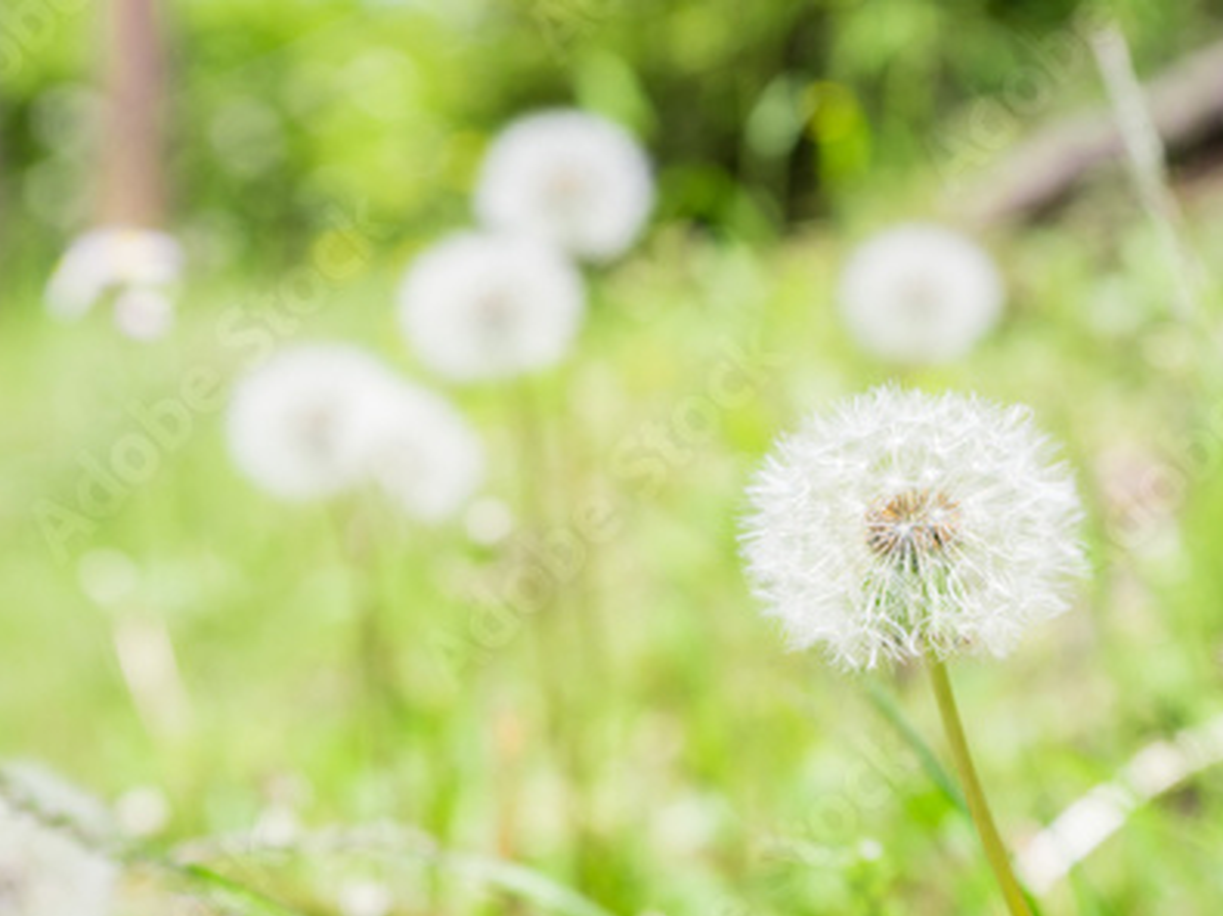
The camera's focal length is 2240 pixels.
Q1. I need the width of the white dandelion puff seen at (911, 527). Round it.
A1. Width-wise, the white dandelion puff seen at (911, 527) comes in at 2 inches.

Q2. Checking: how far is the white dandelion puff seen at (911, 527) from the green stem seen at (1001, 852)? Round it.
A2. From the white dandelion puff seen at (911, 527) to the green stem seen at (1001, 852) it is 2 inches.

